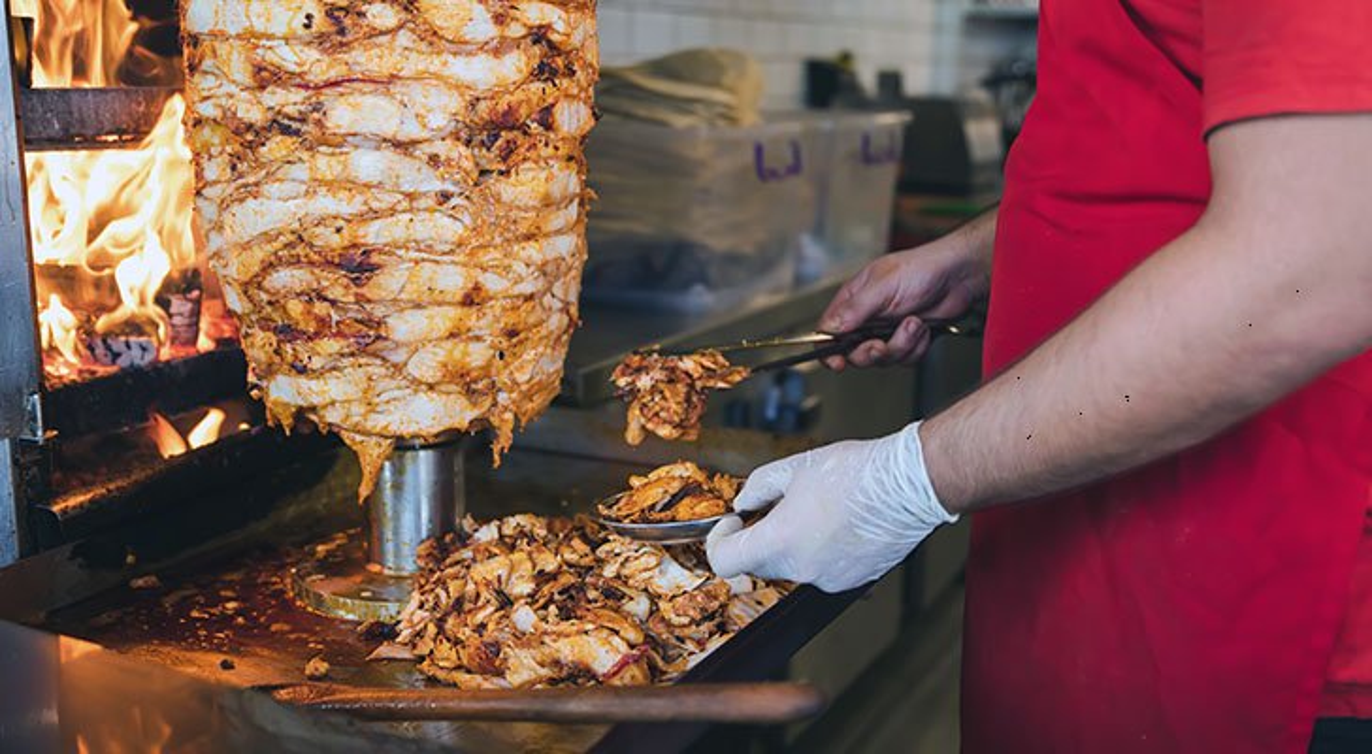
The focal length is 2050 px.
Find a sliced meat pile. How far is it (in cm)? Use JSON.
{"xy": [568, 606], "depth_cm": 151.3}
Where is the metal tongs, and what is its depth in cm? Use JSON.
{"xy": [826, 344], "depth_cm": 184.0}
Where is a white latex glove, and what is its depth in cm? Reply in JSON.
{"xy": [832, 515], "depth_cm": 151.3}
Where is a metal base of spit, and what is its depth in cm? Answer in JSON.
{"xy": [391, 536], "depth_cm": 164.7}
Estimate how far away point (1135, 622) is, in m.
1.585
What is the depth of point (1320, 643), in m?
1.537
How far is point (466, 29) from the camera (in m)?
1.465
